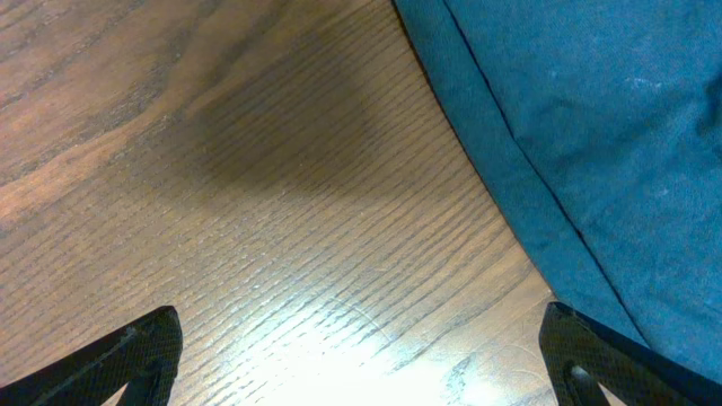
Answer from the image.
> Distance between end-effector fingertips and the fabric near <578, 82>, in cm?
16.9cm
